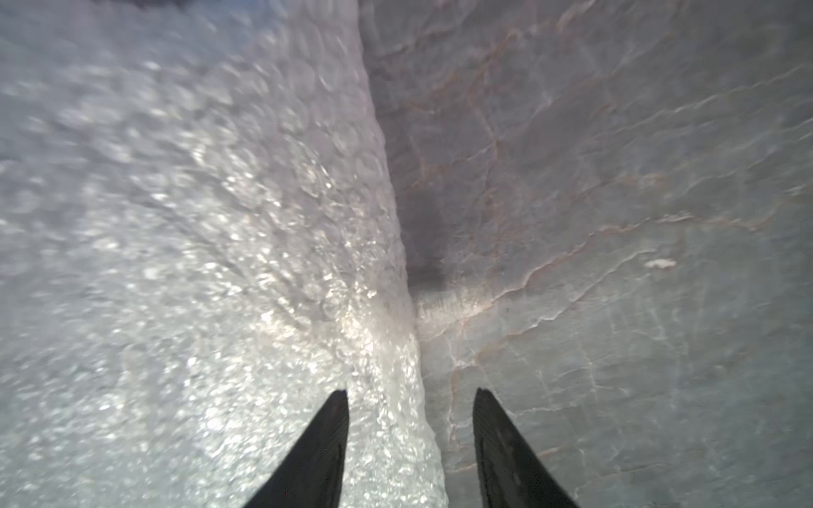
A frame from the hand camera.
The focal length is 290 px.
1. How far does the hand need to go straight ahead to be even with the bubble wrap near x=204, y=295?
About 1.4 inches, forward only.
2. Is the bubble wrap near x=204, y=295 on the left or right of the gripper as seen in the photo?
Confirmed: left.
